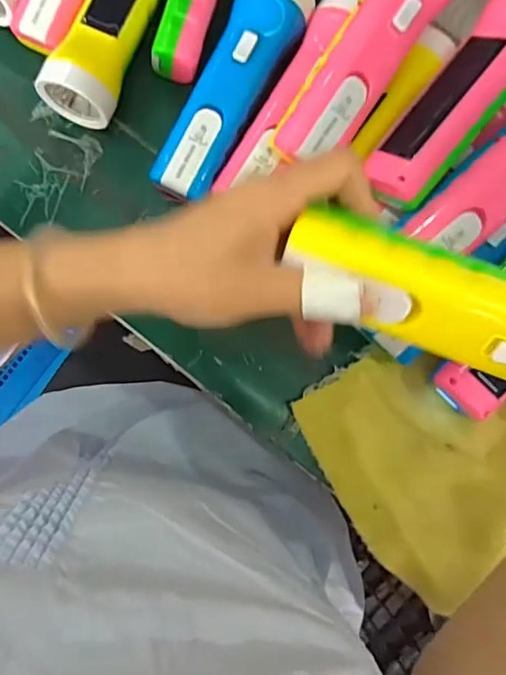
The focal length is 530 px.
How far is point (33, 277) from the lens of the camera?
9.38 inches

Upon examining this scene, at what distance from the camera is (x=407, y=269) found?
22.3cm

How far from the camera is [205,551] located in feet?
0.877

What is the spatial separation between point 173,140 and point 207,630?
28.3 cm

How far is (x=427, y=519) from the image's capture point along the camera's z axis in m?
0.389

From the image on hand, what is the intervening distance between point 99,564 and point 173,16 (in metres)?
0.326

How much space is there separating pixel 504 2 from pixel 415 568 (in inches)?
14.71

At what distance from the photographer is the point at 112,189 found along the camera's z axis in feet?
1.213

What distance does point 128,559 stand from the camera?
227 millimetres

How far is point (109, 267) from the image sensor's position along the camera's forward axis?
0.754 feet

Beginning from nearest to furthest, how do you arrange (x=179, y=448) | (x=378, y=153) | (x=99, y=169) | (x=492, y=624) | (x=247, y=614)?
1. (x=247, y=614)
2. (x=492, y=624)
3. (x=378, y=153)
4. (x=99, y=169)
5. (x=179, y=448)

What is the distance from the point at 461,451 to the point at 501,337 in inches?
7.36

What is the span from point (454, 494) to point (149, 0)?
15.89 inches

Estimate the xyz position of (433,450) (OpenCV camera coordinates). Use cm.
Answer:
(12.4, 7.7, 38.9)

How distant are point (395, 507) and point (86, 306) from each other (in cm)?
26.6

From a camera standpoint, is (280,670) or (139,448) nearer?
(280,670)

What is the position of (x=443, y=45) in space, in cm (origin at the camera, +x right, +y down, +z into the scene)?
(12.3, -19.0, 34.1)

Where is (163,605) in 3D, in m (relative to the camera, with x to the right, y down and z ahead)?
(-0.036, 0.103, 0.211)

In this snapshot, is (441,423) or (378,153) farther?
(441,423)

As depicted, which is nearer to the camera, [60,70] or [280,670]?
[280,670]

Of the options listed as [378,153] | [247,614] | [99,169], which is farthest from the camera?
[99,169]

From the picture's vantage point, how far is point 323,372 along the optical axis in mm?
382

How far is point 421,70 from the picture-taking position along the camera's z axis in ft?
1.118
